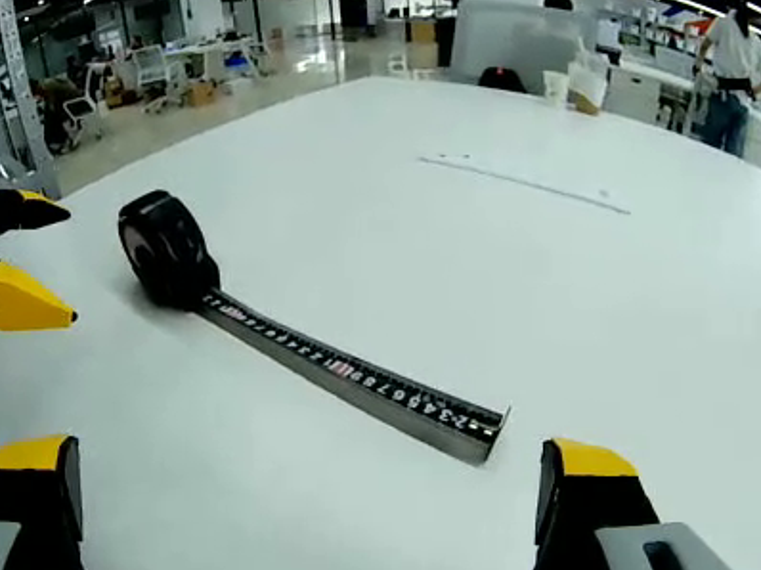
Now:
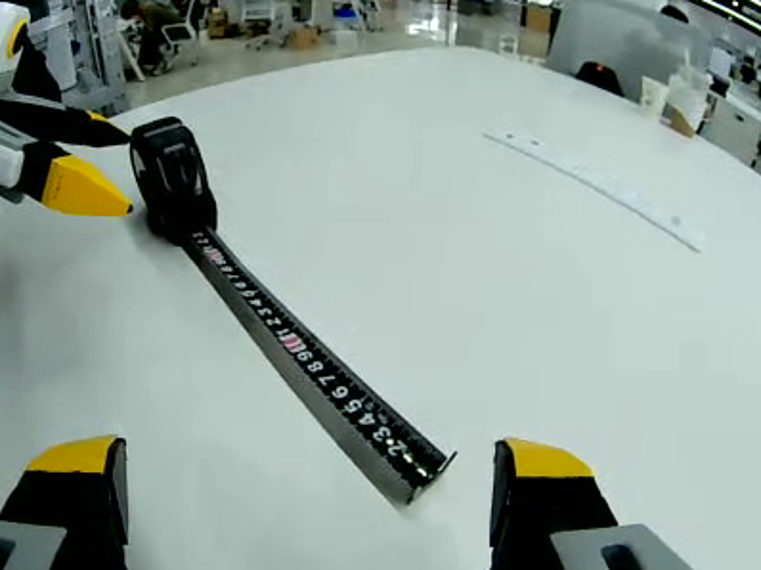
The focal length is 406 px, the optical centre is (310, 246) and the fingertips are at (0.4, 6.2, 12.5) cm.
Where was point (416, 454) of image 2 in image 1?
[478, 420]
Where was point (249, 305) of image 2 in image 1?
[286, 348]
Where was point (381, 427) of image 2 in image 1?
[443, 410]
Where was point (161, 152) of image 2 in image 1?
[163, 226]
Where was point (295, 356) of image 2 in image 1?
[349, 379]
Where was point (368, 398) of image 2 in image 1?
[422, 392]
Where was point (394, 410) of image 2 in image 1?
[447, 394]
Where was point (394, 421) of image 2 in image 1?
[451, 402]
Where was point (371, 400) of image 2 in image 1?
[426, 393]
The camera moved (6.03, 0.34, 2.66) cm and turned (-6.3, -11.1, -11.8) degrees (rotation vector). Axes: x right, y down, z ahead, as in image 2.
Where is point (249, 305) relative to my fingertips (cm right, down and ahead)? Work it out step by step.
In image 1: (286, 348)
Lens distortion: small
Corrected for the turn = (286, 348) rotated by (6.3, 11.1, 11.8) degrees = (349, 303)
Disparity in x = 349 - 249 = 100 px
Pixels from centre = 349 - 310 = 39 px
Depth = (focal length · move right - pixels from centre · move ahead) / disparity = (406 · 6.03 - 39 · 2.66) / 100 = (2448.18 - 103.74) / 100 = 2344.44 / 100 = 23.4 cm
Right of the camera = (x - centre x) · depth / focal length = (249 - 310) · 23.4 / 406 = -3.5 cm
Down from the camera = (y - centre y) · depth / focal length = (305 - 246) · 23.4 / 406 = 3.4 cm
From the fingertips = (right, down, depth) - fingertips = (-3.5, 3.4, 23.4) - (0.4, 6.2, 12.5) = (-3.9, -2.8, 10.9) cm
Would closing now pinch that exact spot? no
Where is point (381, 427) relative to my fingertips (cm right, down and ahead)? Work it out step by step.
In image 1: (443, 410)
Lens distortion: large, but it mostly cancels out here
Corrected for the turn = (443, 410) rotated by (6.3, 11.1, 11.8) degrees = (494, 403)
Disparity in x = 494 - 381 = 113 px
Pixels from centre = 494 - 310 = 184 px
Depth = (focal length · move right - pixels from centre · move ahead) / disparity = (406 · 6.03 - 184 · 2.66) / 113 = (2448.18 - 489.44) / 113 = 1958.74 / 113 = 17.3 cm
Right of the camera ≈ 3.3 cm
Down from the camera ≈ 8.4 cm
From the fingertips = (right, down, depth) - fingertips = (3.3, 8.4, 17.3) - (0.4, 6.2, 12.5) = (2.9, 2.2, 4.8) cm
Would closing now pinch that exact spot? no
